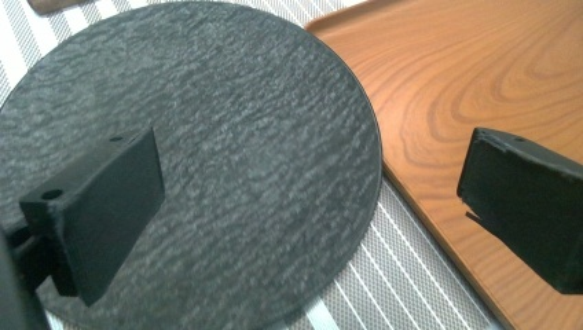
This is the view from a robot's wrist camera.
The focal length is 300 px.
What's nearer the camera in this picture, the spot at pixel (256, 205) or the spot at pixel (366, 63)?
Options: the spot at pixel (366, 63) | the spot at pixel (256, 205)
the spot at pixel (256, 205)
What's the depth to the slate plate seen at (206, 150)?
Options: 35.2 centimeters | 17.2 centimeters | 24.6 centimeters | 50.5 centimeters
17.2 centimeters
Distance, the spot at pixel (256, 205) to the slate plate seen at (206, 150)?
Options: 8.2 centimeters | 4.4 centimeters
4.4 centimeters
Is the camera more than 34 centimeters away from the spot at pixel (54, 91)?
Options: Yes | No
No
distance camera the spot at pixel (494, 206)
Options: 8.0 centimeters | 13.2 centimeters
8.0 centimeters
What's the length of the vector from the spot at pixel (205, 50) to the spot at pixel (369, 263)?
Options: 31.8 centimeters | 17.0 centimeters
17.0 centimeters
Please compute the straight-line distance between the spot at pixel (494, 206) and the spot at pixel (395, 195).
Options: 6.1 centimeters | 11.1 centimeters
11.1 centimeters
